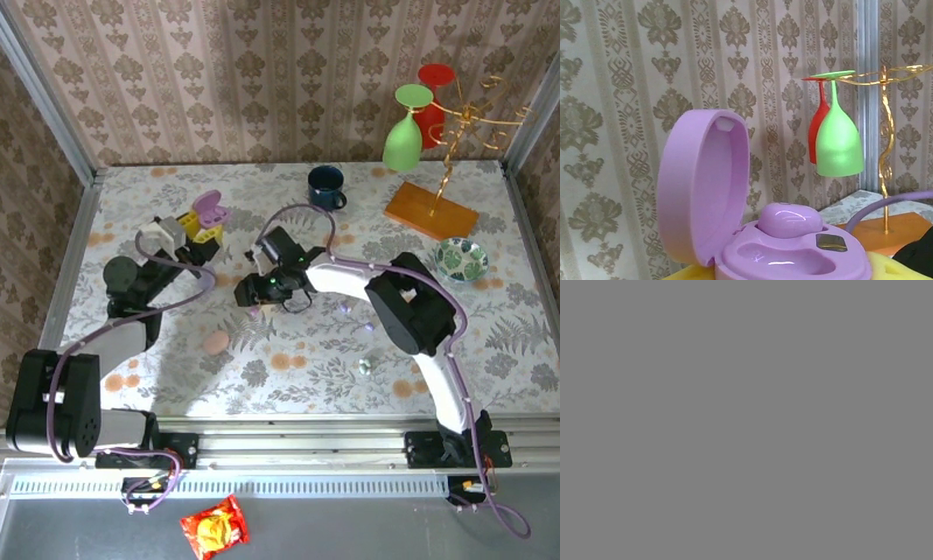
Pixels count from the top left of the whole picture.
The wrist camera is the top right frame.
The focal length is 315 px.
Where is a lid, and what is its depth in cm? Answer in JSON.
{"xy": [702, 185], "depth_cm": 8.5}
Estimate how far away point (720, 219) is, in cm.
9.7
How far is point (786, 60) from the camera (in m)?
0.68
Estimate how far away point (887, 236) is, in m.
0.63
